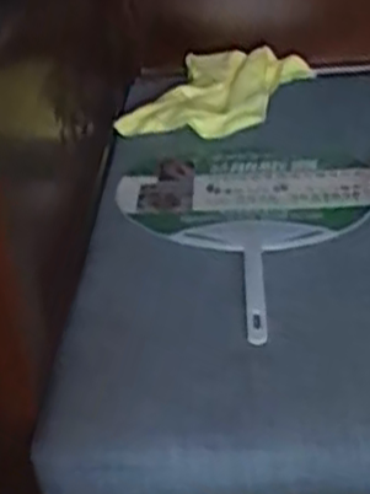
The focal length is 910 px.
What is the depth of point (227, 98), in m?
1.006
